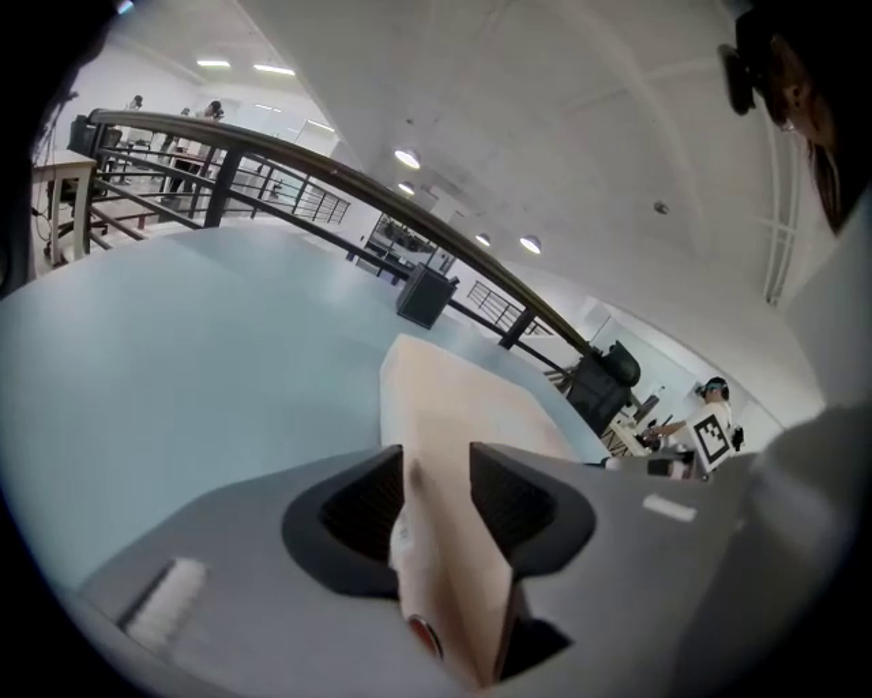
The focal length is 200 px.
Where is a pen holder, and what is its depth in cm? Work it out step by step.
Position in the image: (428, 292)
Opposite edges: (405, 286), (445, 306)
Size in pixels = √((445 − 405)² + (306 − 286)²) = 45 px
Physical size ≈ 9.6 cm
Distance from the camera = focal length × physical size / size in pixels = 200 × 9.6 / 45 = 42.7 cm
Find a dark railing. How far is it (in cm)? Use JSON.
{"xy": [342, 176], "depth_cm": 49.8}
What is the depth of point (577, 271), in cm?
403.5
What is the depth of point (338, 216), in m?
5.12
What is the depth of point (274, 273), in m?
0.28
